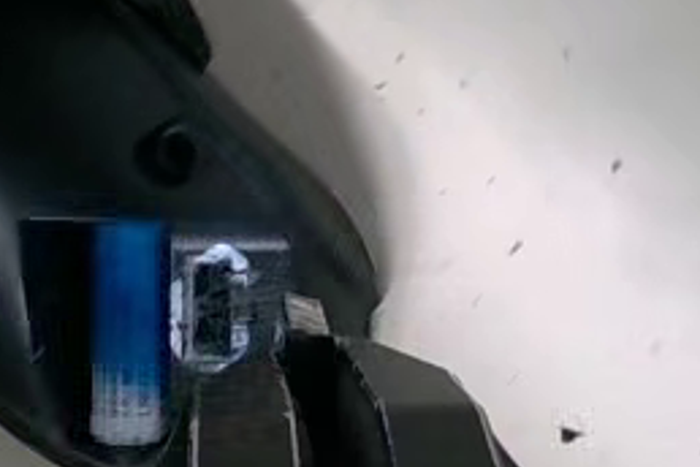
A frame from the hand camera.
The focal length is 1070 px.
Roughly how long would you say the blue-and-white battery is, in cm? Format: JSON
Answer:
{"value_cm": 3.2}
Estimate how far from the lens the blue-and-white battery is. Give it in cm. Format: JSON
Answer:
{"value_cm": 15.0}
